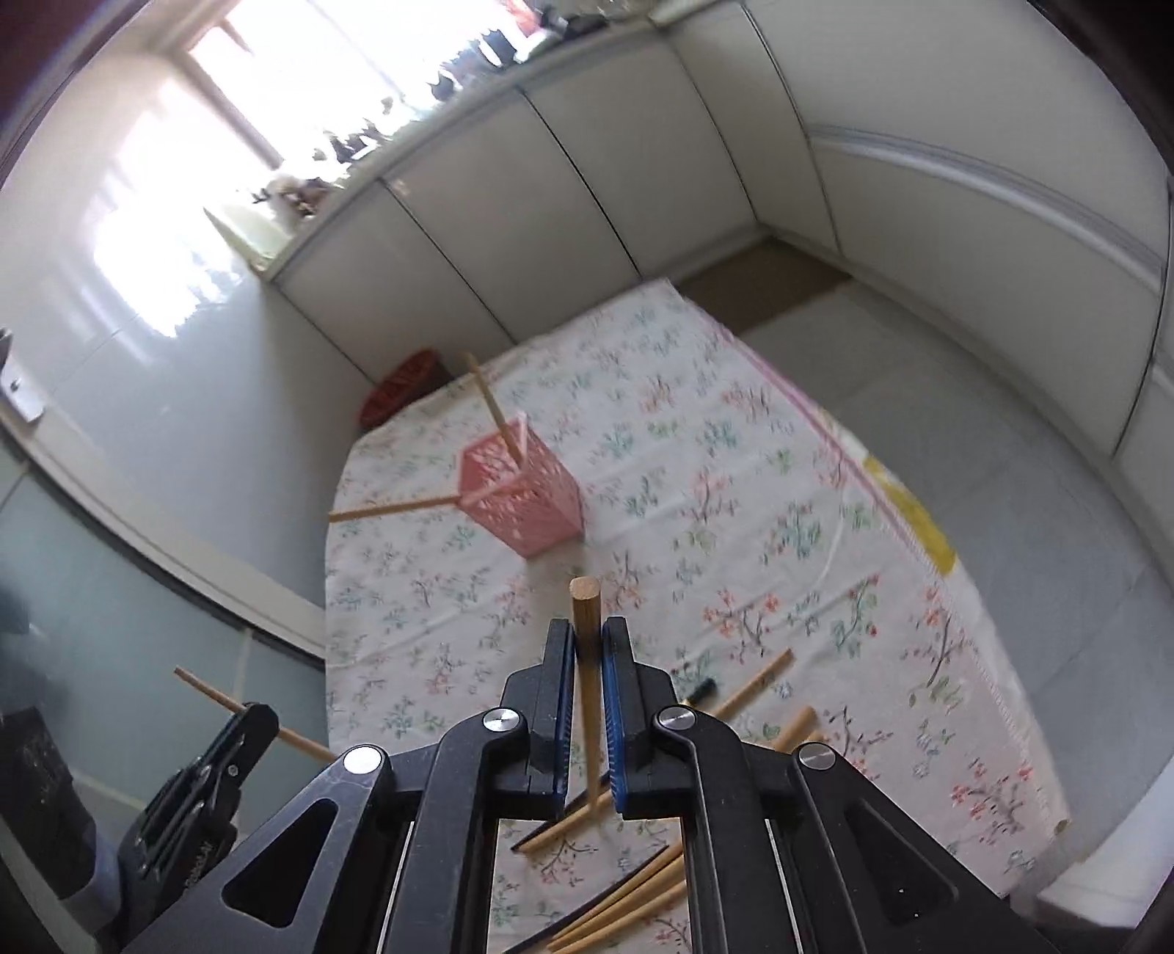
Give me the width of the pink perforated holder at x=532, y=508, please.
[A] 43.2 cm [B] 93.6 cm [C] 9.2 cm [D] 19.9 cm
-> [C]
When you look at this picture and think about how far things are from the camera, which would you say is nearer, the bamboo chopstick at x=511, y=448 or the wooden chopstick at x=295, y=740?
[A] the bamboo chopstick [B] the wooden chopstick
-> [B]
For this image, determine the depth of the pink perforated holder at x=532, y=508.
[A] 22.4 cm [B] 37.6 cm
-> [B]
